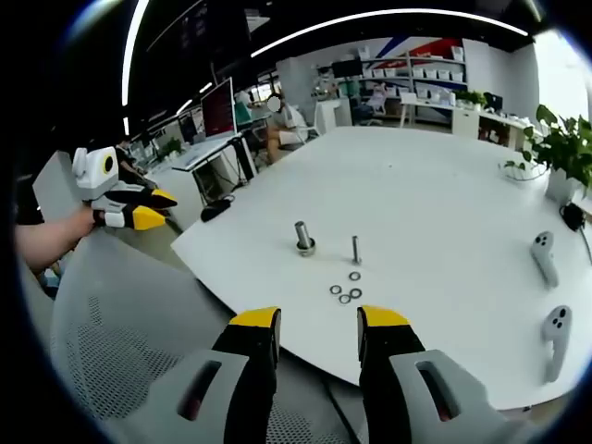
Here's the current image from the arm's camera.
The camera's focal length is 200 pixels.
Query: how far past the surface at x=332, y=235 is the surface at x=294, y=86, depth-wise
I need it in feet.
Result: 14.5 ft.
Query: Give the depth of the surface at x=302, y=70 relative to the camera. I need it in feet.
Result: 15.1 ft.
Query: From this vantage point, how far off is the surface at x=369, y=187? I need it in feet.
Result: 1.7 ft.
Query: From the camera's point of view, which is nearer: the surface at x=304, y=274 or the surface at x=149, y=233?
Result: The surface at x=304, y=274.
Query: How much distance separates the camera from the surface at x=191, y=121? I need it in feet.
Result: 12.6 ft.
